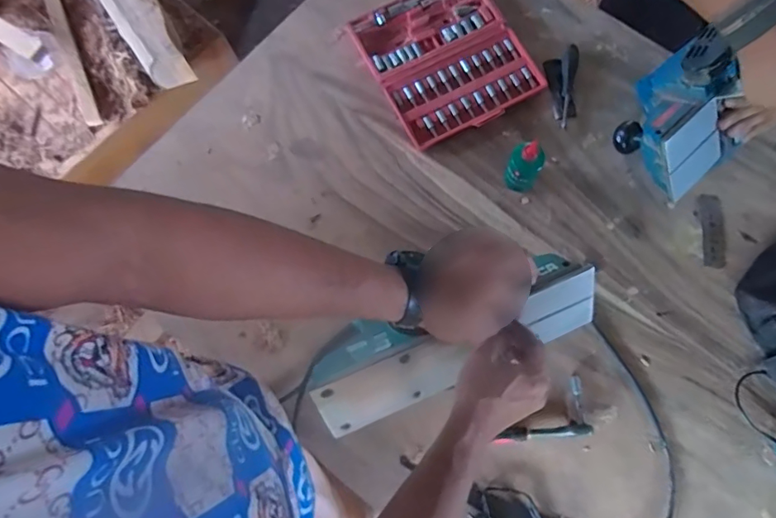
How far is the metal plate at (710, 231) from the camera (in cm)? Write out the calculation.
Opposite edges: (706, 194), (718, 268)
Real size ≈ 11.4 cm
Size in pixels = √((718 − 706)² + (268 − 194)²) = 75 px
Focal length ≈ 490 px
Depth = focal length × real size / size in pixels = 490 × 11.4 / 75 = 74.5 cm
